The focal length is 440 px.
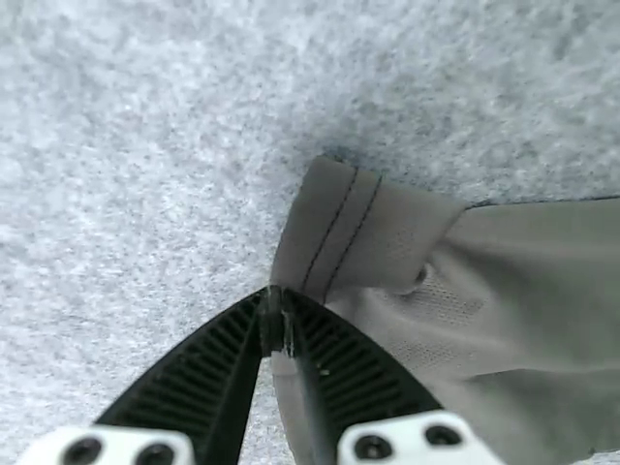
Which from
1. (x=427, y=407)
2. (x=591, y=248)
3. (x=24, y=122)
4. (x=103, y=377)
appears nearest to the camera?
(x=427, y=407)

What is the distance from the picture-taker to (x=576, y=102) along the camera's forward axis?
11.6 centimetres

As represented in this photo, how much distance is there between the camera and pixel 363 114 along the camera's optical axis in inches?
4.51

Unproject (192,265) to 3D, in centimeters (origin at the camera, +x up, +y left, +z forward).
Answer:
(-1.2, 3.5, 14.4)

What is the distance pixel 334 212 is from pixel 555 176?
0.07 meters

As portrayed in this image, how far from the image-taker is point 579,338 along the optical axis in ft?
0.49

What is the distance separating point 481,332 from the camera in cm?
14.5

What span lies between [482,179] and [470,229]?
1.5cm

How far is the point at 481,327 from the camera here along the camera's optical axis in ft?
0.47

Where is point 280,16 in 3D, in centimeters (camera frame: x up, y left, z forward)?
(4.7, 0.4, 9.9)

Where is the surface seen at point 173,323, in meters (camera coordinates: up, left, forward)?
(-0.034, 0.046, 0.160)

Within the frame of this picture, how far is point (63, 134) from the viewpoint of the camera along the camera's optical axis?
114mm

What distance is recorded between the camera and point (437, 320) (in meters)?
0.14

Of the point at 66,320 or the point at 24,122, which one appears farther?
the point at 66,320

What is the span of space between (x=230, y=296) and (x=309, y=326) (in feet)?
0.17

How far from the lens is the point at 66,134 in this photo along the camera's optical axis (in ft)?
0.37

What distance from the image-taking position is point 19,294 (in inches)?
5.81

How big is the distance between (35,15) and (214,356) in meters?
0.09

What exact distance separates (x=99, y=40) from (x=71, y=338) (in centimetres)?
11.1

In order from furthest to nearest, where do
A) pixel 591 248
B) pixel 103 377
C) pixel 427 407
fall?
1. pixel 103 377
2. pixel 591 248
3. pixel 427 407

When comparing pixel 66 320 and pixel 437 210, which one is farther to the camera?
pixel 66 320

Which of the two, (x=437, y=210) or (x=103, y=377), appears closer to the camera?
(x=437, y=210)

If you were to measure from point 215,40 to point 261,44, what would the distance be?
1.0 centimetres
